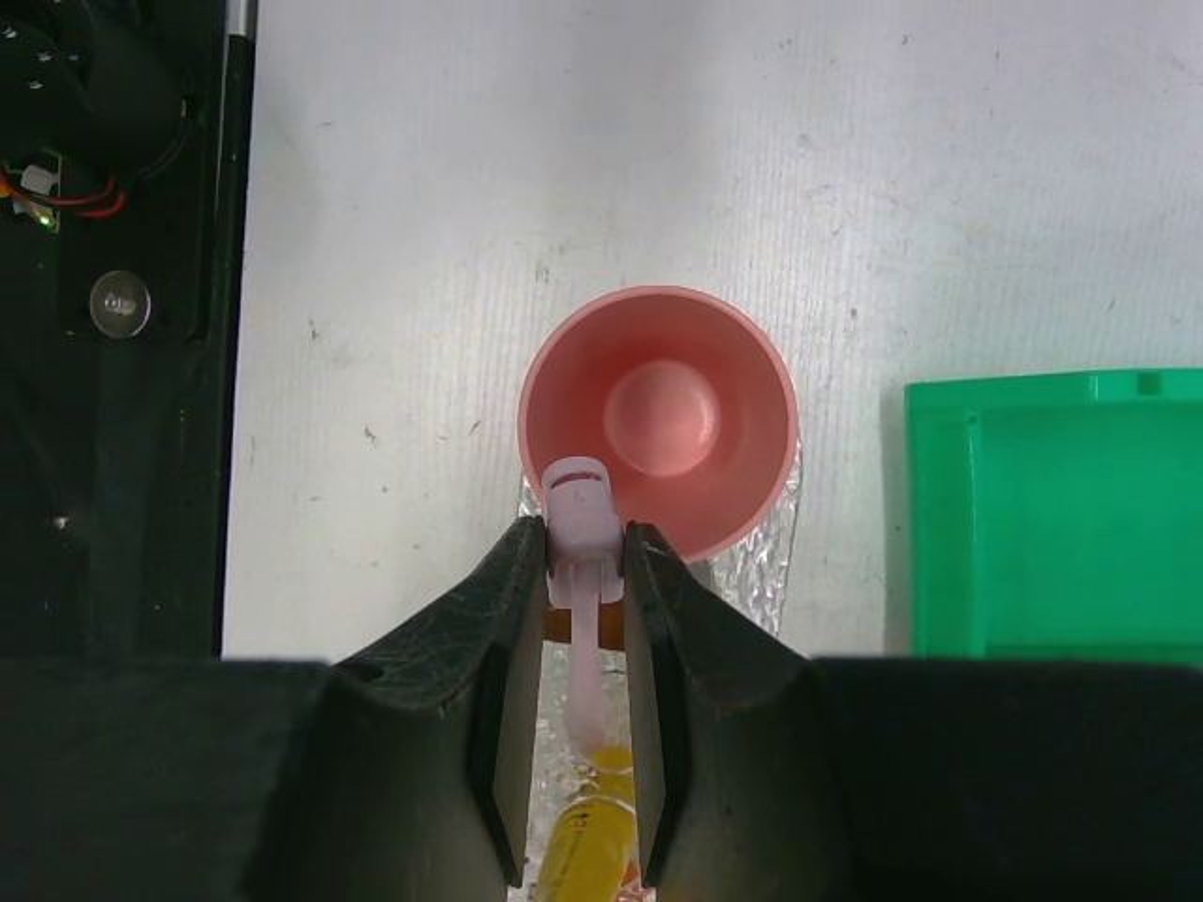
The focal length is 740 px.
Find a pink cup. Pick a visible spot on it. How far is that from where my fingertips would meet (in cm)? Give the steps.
Where the fingertips would meet: pixel (583, 541), depth: about 14.9 cm
Pink cup: pixel (658, 384), depth: about 30.8 cm
Ahead = object depth - fingertip depth = 30.8 - 14.9 = 15.9 cm
Right of the fingertips: about 2.8 cm
Down from the fingertips: about -4.5 cm
Total distance = sqrt(ahead^2 + right^2 + down^2) = sqrt(15.9^2 + 2.8^2 + (-4.5)^2) = 16.8 cm
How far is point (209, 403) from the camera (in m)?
0.337
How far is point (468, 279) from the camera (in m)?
0.321
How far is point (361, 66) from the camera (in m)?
0.322
